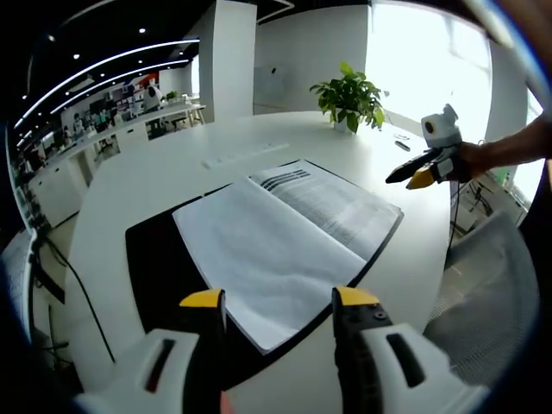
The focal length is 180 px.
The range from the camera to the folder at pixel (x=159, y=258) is 23.0cm.
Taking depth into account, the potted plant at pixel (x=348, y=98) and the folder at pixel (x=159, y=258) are 91.1cm apart.
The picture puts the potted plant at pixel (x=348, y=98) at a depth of 70.0cm.
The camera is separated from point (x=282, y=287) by 20.9cm.
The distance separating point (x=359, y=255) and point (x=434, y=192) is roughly 44.1cm.
